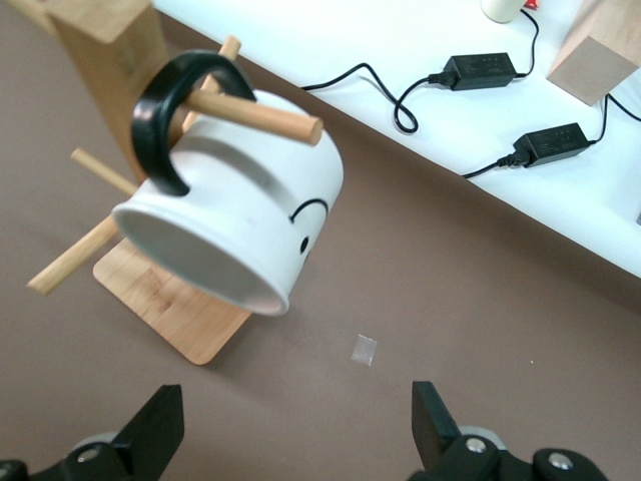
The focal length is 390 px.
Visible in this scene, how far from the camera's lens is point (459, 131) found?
581mm

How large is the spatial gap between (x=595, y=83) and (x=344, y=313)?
556 mm

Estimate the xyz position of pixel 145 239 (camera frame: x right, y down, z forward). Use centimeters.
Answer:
(-9.3, -0.3, 20.3)

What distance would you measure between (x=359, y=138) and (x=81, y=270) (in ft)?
1.236

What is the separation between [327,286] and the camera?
0.462 m

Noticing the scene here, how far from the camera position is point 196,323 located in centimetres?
41.3

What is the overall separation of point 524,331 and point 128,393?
1.527ft

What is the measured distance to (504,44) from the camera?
26.00 inches

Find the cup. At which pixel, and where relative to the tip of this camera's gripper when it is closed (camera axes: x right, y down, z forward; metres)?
(236, 225), offset (-0.026, -0.070, -0.003)

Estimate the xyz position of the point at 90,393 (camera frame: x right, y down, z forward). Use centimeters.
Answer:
(-23.0, 14.7, 38.0)

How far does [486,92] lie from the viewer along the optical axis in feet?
2.025

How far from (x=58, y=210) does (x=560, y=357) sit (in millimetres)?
628

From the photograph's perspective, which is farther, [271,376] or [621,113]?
[621,113]

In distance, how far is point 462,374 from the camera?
0.458 m

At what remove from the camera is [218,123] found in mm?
177

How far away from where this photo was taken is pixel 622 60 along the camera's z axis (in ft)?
1.874

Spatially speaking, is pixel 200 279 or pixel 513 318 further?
pixel 513 318

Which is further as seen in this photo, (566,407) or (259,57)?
(259,57)
